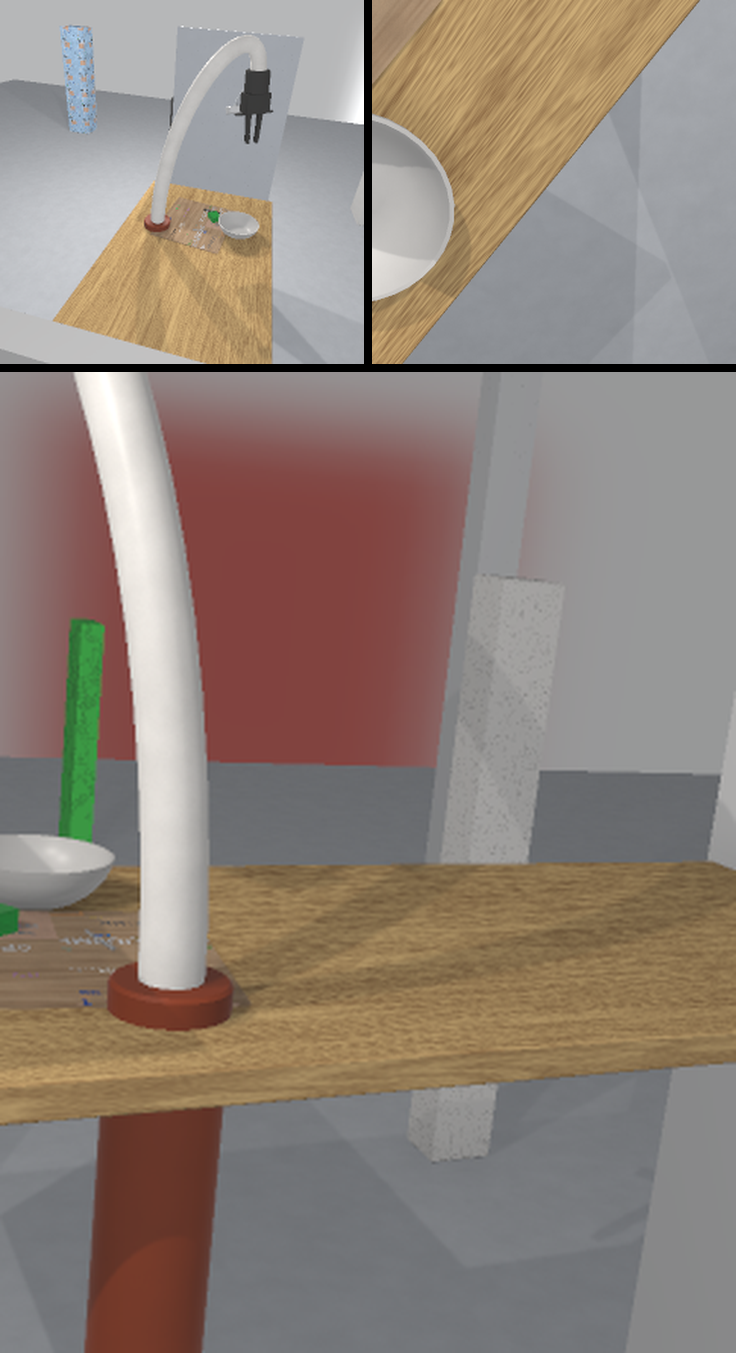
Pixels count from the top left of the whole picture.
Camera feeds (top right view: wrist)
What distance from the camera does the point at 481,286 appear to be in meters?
1.330

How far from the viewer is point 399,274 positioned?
15.19 inches

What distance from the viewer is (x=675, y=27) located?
391 mm

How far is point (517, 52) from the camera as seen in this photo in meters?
0.373

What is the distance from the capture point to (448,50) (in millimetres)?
360

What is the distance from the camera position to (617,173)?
1.275m
